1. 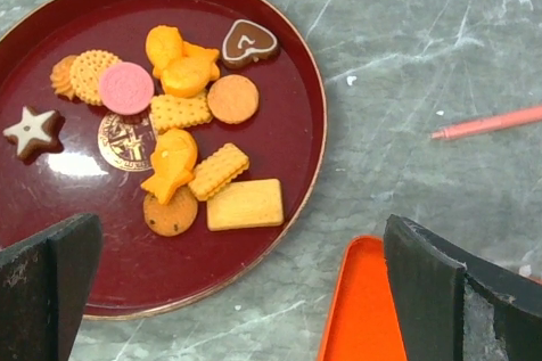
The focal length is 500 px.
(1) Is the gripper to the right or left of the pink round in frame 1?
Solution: right
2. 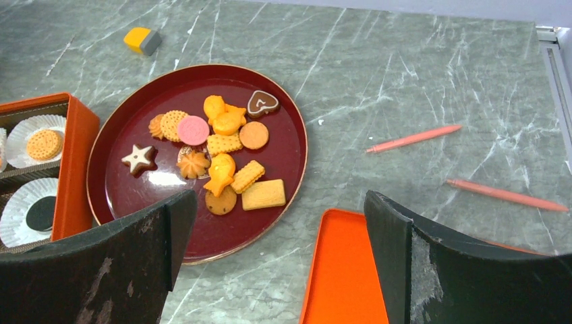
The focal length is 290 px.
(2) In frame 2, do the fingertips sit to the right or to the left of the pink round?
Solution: right
